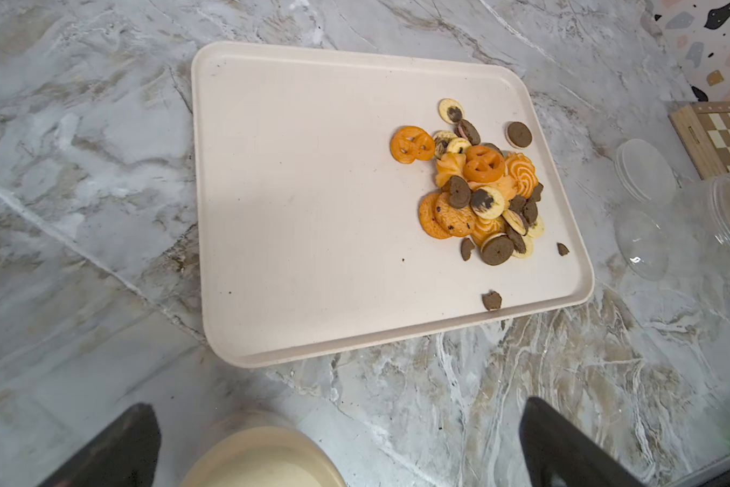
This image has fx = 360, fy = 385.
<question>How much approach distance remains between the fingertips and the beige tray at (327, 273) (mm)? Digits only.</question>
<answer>184</answer>
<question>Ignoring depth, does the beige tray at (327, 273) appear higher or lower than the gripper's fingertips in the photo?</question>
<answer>higher</answer>
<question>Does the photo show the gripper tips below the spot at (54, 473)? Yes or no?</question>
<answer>no</answer>
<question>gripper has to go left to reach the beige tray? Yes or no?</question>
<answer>yes</answer>
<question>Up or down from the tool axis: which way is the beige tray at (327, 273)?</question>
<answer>down</answer>
